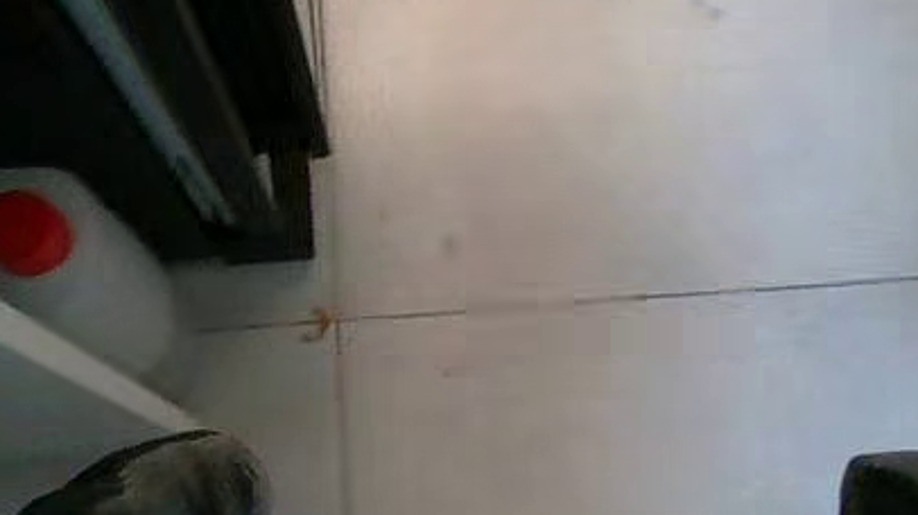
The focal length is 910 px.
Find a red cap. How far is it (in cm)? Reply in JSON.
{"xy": [48, 254], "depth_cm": 45.7}
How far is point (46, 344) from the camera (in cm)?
41.7
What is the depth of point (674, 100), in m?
0.720
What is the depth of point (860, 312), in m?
0.687
